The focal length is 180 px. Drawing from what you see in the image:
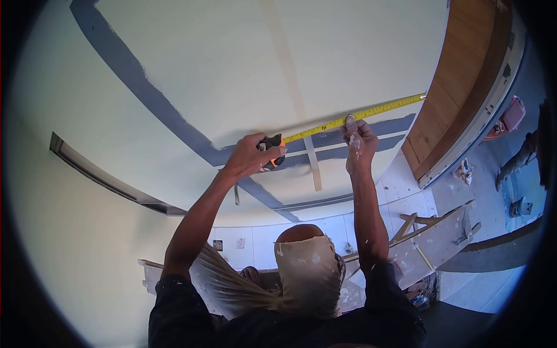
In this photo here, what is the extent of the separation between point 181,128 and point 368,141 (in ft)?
1.45

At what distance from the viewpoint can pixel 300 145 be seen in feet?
1.63

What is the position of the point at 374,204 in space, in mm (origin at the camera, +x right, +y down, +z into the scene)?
(208, 126, 331)

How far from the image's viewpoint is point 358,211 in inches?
13.80

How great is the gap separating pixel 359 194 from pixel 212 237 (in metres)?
2.01

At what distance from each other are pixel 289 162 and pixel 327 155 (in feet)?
0.41

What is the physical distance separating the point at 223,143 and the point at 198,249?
284 millimetres

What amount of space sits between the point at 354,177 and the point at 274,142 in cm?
18.8

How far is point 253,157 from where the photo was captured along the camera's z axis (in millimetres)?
339

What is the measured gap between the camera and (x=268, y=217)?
6.005 feet

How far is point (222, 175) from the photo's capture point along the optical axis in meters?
0.34

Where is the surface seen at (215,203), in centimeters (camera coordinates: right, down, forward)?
(-12.5, 11.3, 32.3)

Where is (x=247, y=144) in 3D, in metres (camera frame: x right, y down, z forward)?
(-0.064, -0.004, 0.361)

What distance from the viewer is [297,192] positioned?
3.066 feet

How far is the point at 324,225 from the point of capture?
1.59 metres

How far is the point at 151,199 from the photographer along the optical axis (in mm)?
1072

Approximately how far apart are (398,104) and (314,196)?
78.1 cm

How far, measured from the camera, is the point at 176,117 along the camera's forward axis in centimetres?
36.6
